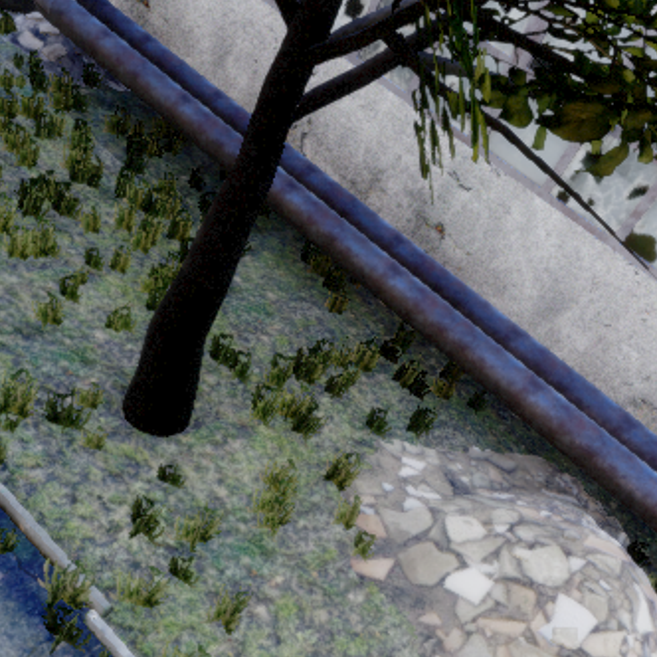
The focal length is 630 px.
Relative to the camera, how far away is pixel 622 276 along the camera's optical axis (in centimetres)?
939

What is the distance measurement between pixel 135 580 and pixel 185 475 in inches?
61.1

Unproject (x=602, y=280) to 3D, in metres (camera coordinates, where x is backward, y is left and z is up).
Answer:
(-9.57, -4.08, 0.65)

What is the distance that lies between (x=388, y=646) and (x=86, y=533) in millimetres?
2987

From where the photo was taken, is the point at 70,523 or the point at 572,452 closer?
the point at 70,523

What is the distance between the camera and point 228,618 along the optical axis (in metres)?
5.09

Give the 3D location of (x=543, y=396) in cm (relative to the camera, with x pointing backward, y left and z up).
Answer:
(-823, -283, -94)

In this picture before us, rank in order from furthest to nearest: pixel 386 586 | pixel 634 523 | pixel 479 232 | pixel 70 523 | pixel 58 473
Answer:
pixel 479 232, pixel 634 523, pixel 386 586, pixel 58 473, pixel 70 523

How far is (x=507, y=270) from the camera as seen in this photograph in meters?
10.4

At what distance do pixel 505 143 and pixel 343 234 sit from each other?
362 cm

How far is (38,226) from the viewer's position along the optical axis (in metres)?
8.05

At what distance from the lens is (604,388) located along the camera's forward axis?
9.78 meters

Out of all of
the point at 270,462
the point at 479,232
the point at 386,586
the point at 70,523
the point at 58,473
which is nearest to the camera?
the point at 70,523

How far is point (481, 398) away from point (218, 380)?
4110 mm

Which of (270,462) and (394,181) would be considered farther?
(394,181)

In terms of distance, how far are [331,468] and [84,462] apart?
101 inches

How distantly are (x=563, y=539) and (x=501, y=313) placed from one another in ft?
13.0

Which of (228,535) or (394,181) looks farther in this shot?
(394,181)

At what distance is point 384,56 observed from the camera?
5145 mm

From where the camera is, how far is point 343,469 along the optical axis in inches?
277

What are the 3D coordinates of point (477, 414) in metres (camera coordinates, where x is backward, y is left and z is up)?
(-9.62, -2.31, -1.37)

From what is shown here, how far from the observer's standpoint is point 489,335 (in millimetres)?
9481

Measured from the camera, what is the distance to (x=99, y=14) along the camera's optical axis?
43.7 feet
